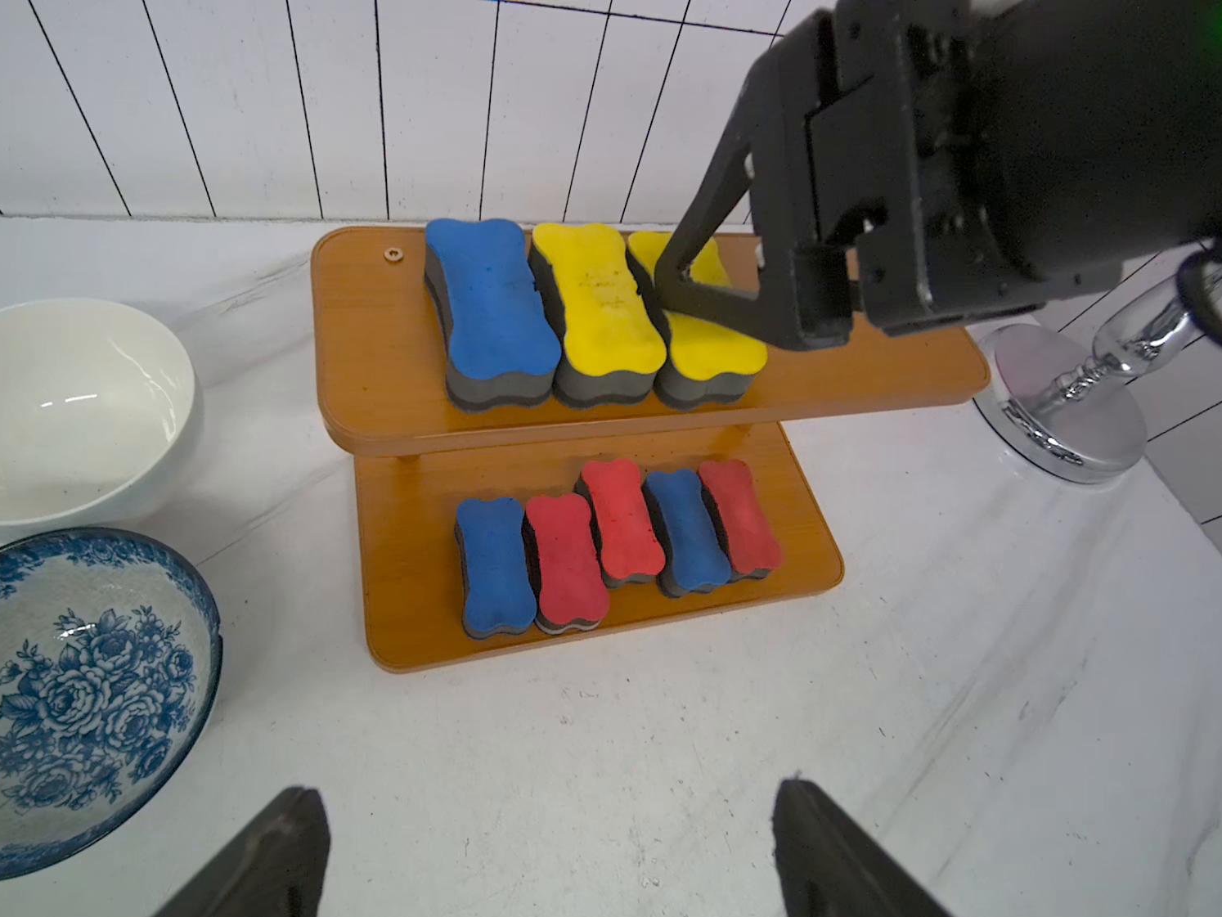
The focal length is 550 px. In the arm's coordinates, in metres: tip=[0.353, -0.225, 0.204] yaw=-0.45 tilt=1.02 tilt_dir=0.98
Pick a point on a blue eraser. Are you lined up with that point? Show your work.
Blue eraser: at (498, 595)
Spot straight below the gripper: (447, 826)
Error right in the image ≈ 0.016 m
Error up in the image ≈ 0.095 m
Image right, in the arm's axes = (cos(yaw), sin(yaw)) = (cos(-0.45), sin(-0.45)) = (0.900, -0.435)
Image up, in the arm's axes = (-sin(yaw), cos(yaw)) = (0.435, 0.900)
Move = error right * image right + error up * image up = 0.016 * (0.900, -0.435) + 0.095 * (0.435, 0.900) = (0.056, 0.079) m
Goal = tip + move = (0.353, -0.225) + (0.056, 0.079) = (0.409, -0.146) m
Length of the move = sqrt(0.056^2 + 0.079^2) = 0.097 m
Lined up (within 0.02 m)? 0.097 >= 0.02, so no
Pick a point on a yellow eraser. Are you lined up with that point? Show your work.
Yellow eraser: at (613, 339)
Spot straight below the gripper: (447, 826)
Error right in the image ≈ 0.034 m
Error up in the image ≈ 0.134 m
Image right, in the arm's axes = (cos(yaw), sin(yaw)) = (cos(-0.45), sin(-0.45)) = (0.900, -0.435)
Image up, in the arm's axes = (-sin(yaw), cos(yaw)) = (0.435, 0.900)
Move = error right * image right + error up * image up = 0.034 * (0.900, -0.435) + 0.134 * (0.435, 0.900) = (0.089, 0.106) m
Goal = tip + move = (0.353, -0.225) + (0.089, 0.106) = (0.442, -0.119) m
Length of the move = sqrt(0.089^2 + 0.106^2) = 0.138 m
Lined up (within 0.02 m)? 0.138 >= 0.02, so no
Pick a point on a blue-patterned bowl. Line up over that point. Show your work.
Blue-patterned bowl: at (29, 700)
Spot straight below the gripper: (447, 826)
Error right in the image ≈ -0.182 m
Error up in the image ≈ 0.044 m
Image right, in the arm's axes = (cos(yaw), sin(yaw)) = (cos(-0.45), sin(-0.45)) = (0.900, -0.435)
Image up, in the arm's axes = (-sin(yaw), cos(yaw)) = (0.435, 0.900)
Move = error right * image right + error up * image up = -0.182 * (0.900, -0.435) + 0.044 * (0.435, 0.900) = (-0.145, 0.119) m
Goal = tip + move = (0.353, -0.225) + (-0.145, 0.119) = (0.208, -0.106) m
Length of the move = sqrt((-0.145)^2 + 0.119^2) = 0.188 m
Already lined up (within 0.02 m)? 0.188 >= 0.02, so no
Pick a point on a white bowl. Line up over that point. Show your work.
White bowl: at (40, 417)
Spot straight below the gripper: (447, 826)
Error right in the image ≈ -0.223 m
Error up in the image ≈ 0.172 m
Image right, in the arm's axes = (cos(yaw), sin(yaw)) = (cos(-0.45), sin(-0.45)) = (0.900, -0.435)
Image up, in the arm's axes = (-sin(yaw), cos(yaw)) = (0.435, 0.900)
Move = error right * image right + error up * image up = -0.223 * (0.900, -0.435) + 0.172 * (0.435, 0.900) = (-0.126, 0.252) m
Goal = tip + move = (0.353, -0.225) + (-0.126, 0.252) = (0.227, 0.027) m
Length of the move = sqrt((-0.126)^2 + 0.252^2) = 0.282 m
Already lined up (within 0.02 m)? 0.282 >= 0.02, so no
